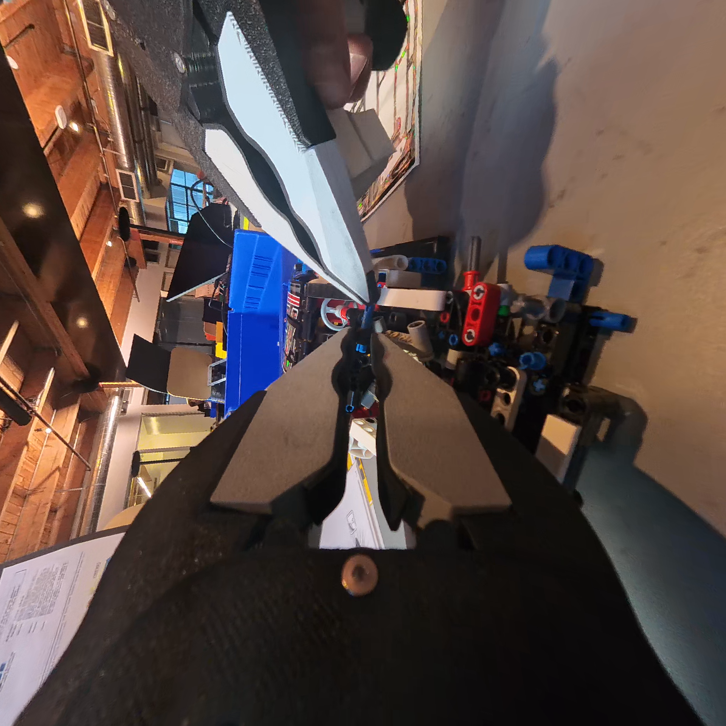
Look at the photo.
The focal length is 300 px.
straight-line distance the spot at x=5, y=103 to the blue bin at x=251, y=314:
413 cm
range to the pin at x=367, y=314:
15 cm
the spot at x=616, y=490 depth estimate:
9 cm
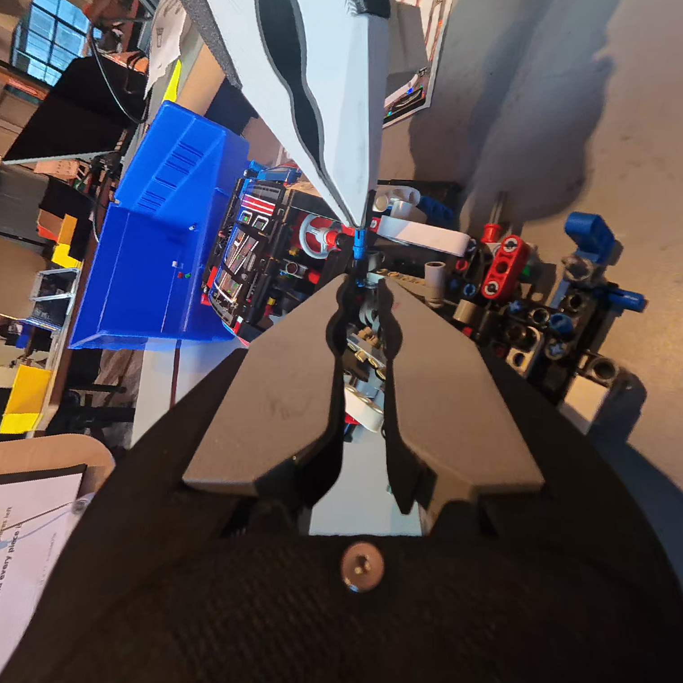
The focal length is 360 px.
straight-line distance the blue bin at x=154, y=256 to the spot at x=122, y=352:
412 cm
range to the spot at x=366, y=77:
10 cm
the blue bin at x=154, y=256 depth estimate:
54 cm
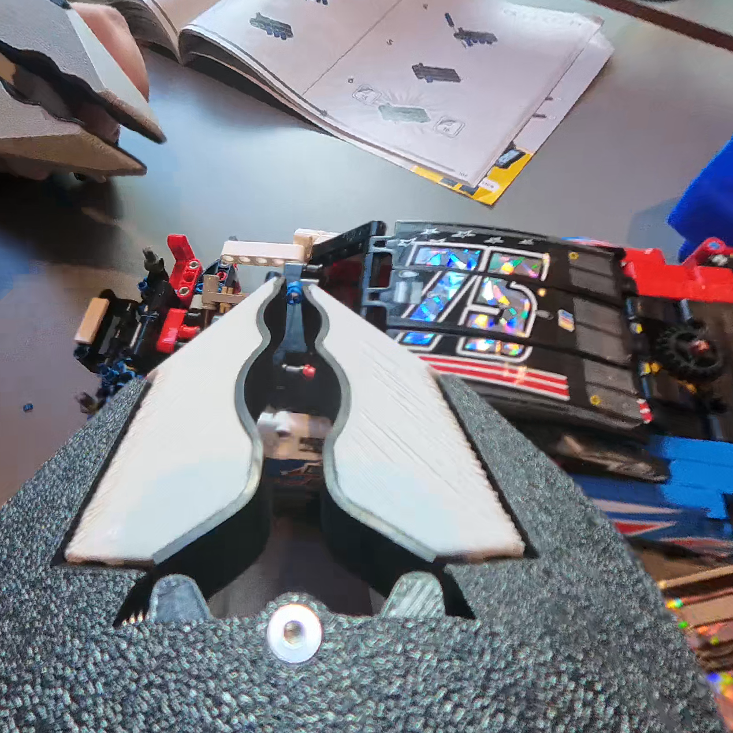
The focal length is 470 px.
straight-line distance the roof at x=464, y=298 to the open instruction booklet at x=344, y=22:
28 cm
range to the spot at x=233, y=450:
8 cm
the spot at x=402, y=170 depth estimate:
29 cm
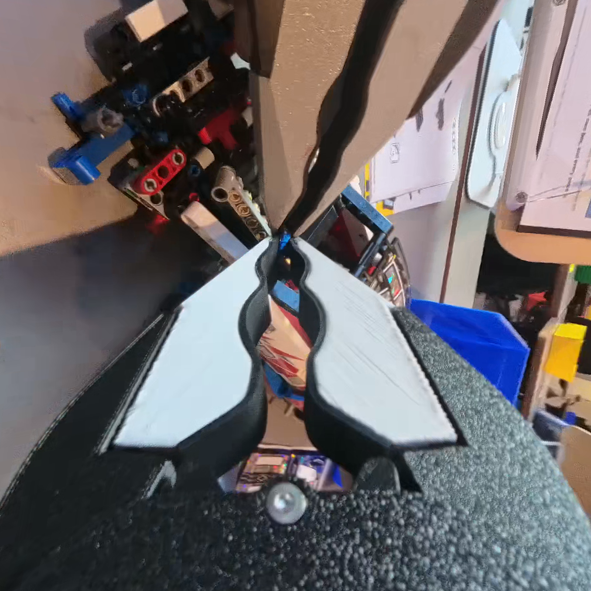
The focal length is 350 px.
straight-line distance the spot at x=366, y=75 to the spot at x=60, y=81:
11 cm
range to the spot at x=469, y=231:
53 cm
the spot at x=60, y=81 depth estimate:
12 cm
